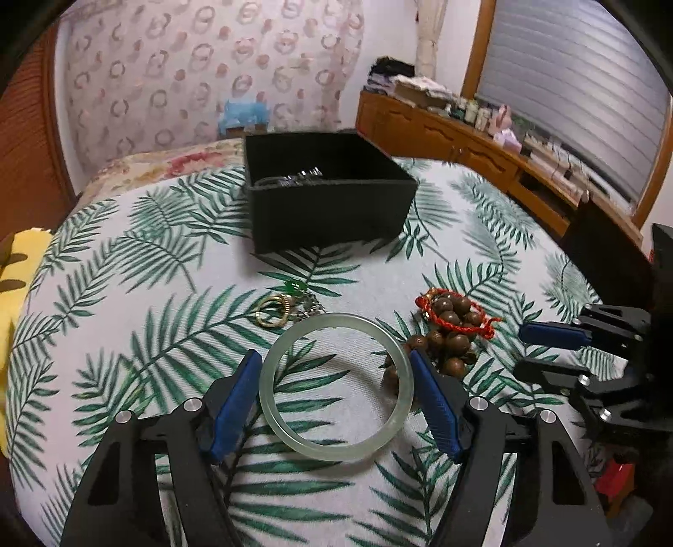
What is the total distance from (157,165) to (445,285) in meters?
1.248

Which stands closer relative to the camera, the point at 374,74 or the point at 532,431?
the point at 532,431

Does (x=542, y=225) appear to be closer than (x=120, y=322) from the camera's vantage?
No

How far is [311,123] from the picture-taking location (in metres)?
1.813

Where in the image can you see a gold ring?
(274,312)

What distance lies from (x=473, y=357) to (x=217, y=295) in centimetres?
16.8

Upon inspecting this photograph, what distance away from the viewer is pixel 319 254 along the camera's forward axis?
0.199 m

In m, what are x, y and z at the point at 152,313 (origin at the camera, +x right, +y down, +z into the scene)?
(-0.124, 0.018, 0.143)

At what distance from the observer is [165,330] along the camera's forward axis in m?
0.137

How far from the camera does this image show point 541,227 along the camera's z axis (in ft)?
3.154

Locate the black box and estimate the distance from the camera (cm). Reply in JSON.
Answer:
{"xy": [328, 206], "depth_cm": 17.6}

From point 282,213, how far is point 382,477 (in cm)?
17.0

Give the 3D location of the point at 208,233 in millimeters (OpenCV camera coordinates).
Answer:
(-109, -45, 200)

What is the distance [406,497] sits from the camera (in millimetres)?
95

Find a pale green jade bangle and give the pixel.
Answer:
[337,387]

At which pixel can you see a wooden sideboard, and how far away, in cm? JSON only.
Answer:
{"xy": [484, 152], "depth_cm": 108.3}

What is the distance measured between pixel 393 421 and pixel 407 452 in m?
0.031

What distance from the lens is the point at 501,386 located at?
14.1cm

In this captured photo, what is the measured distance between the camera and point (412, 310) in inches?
6.90

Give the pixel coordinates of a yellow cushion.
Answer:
(17, 295)

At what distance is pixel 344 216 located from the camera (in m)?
0.188

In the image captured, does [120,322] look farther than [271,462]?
Yes
